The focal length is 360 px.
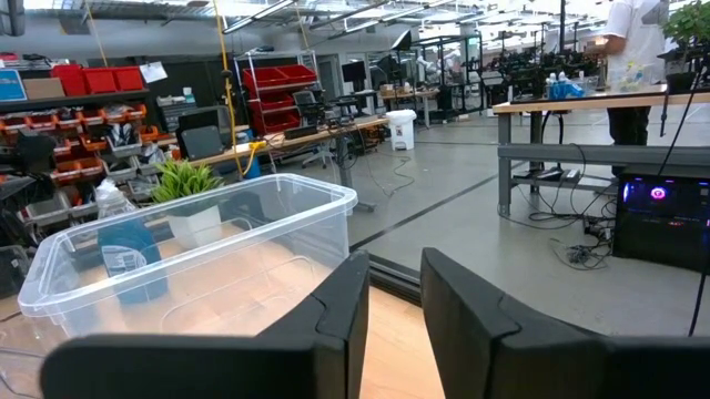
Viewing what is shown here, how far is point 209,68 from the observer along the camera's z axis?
4.332 m

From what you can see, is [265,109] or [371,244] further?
[265,109]

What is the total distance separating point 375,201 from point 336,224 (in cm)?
296.9

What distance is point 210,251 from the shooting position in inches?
9.84

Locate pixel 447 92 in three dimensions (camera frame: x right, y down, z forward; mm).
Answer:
(1365, -1630, 5323)

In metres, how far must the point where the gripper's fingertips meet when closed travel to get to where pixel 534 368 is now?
0.063

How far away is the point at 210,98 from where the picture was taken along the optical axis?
4337 mm

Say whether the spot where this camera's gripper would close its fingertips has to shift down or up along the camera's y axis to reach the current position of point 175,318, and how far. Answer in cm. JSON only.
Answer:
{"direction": "down", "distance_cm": 6.5}

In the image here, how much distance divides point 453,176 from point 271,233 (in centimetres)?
356.2

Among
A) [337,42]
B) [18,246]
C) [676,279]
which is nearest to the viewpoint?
[18,246]

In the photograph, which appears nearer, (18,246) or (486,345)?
(486,345)

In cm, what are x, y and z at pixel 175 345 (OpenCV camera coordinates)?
(-1.8, 1.4, 3.5)

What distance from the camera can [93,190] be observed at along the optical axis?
6.031ft

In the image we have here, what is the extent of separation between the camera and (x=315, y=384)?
0.123ft

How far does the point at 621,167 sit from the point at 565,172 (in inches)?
19.25

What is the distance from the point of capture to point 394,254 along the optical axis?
7.610 feet

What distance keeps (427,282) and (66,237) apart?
1.226ft

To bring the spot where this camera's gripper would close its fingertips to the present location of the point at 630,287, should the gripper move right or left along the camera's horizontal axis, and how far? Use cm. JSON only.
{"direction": "right", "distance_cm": 132.1}

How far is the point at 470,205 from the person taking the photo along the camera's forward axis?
293.7 cm

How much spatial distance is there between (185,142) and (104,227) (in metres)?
1.930

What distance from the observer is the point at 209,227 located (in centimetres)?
40.6

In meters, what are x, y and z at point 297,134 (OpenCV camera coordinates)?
(-0.425, -0.485, 2.588)

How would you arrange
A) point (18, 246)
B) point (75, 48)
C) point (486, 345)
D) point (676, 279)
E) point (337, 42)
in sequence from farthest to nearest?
point (337, 42) > point (75, 48) > point (676, 279) > point (18, 246) > point (486, 345)

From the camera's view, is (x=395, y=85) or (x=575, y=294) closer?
(x=575, y=294)

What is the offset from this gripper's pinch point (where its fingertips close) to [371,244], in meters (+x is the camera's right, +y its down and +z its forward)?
(0.092, 0.281, 2.382)

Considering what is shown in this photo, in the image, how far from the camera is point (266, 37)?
4905 millimetres

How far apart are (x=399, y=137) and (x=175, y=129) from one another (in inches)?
123.25
